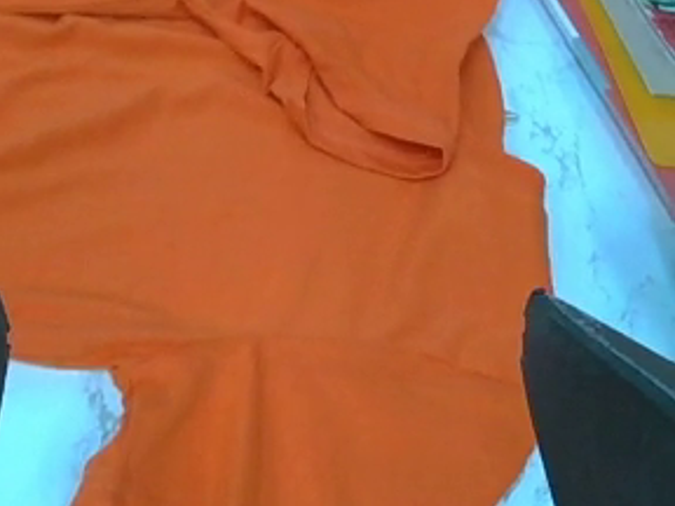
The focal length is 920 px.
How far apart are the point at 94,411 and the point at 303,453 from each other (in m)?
0.09

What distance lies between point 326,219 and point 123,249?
10.4 cm

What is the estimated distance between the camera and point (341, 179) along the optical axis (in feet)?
1.57

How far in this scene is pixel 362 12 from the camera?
21.11 inches

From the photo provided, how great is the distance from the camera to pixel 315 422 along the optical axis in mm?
400

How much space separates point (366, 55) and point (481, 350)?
7.26 inches

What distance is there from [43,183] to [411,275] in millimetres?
184

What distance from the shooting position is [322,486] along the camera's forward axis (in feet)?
1.27

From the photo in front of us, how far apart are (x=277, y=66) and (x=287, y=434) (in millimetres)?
209

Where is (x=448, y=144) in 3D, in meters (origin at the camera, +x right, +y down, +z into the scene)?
(0.058, -0.058, 0.484)

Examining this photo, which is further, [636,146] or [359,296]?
[636,146]

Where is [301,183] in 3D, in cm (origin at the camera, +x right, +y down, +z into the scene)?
(-1.9, -3.6, 47.1)

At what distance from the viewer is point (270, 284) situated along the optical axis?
435 mm

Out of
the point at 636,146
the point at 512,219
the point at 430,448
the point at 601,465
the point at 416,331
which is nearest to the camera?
the point at 601,465

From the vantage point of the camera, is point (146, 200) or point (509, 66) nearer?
point (146, 200)

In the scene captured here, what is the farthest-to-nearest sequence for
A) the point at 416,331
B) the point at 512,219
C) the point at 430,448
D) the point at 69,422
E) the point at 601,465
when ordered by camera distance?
the point at 512,219 > the point at 416,331 > the point at 430,448 > the point at 69,422 > the point at 601,465

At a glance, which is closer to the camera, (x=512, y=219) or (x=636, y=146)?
(x=512, y=219)

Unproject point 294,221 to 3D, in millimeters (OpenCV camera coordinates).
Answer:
(-22, -16, 459)

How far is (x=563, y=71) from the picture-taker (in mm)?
574

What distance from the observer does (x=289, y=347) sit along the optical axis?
1.371 ft

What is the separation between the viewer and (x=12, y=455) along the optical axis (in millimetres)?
369

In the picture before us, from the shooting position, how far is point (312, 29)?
510mm

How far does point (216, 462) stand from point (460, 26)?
0.967ft
